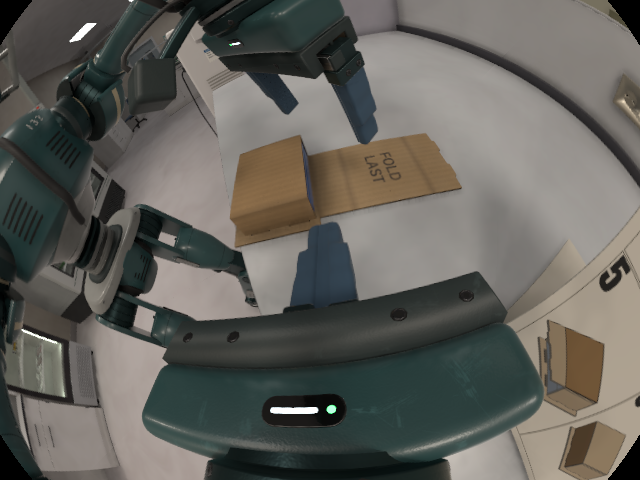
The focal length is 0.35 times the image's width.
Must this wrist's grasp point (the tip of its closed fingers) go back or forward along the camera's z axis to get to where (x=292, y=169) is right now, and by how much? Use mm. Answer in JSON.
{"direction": "forward", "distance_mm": 77}

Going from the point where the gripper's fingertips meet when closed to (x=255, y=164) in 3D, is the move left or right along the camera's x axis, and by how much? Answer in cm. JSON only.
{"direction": "left", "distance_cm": 8.1}

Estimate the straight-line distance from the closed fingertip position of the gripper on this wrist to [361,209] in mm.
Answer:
94

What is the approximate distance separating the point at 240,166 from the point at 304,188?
102 mm

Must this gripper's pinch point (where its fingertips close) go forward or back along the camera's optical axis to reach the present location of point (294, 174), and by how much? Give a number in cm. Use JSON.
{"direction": "forward", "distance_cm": 7.2}

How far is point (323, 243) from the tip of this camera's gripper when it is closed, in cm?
2.8

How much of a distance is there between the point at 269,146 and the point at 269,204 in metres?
0.096

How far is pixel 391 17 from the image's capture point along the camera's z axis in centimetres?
55.8

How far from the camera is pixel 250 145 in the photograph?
1.123ft

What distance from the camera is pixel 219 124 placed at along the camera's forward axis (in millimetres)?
424

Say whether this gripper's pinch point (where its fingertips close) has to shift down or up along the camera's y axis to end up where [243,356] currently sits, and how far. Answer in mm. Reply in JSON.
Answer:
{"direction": "down", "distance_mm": 36}

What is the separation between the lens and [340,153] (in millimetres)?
278

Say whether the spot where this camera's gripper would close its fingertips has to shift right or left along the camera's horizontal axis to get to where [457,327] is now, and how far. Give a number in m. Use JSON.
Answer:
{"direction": "right", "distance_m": 0.030}

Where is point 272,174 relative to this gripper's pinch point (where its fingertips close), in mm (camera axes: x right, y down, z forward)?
(-56, -68, 80)

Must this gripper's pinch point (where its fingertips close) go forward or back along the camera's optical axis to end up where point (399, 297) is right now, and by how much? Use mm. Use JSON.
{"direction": "back", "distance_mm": 91}

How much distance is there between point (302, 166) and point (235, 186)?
0.080 metres

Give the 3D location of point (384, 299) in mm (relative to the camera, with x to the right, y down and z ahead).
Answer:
(19, 17, 62)

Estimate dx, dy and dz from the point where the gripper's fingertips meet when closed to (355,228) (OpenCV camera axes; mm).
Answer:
(31, -9, 72)

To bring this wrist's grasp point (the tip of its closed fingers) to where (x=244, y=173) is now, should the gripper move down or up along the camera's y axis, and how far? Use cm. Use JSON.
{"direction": "up", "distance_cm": 7.5}

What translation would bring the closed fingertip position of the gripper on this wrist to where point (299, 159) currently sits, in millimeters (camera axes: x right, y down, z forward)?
(-27, -85, 82)
